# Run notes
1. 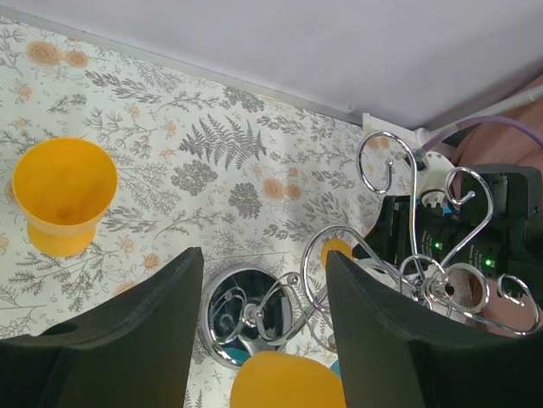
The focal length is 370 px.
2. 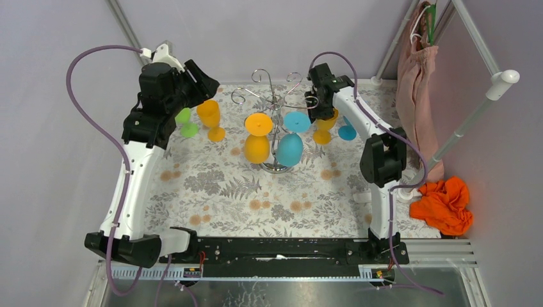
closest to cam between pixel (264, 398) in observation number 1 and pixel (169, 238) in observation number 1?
That would be pixel (264, 398) in observation number 1.
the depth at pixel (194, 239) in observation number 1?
It's roughly 544 mm from the lens.
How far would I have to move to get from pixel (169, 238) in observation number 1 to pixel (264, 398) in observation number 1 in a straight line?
Somewhere around 288 mm.
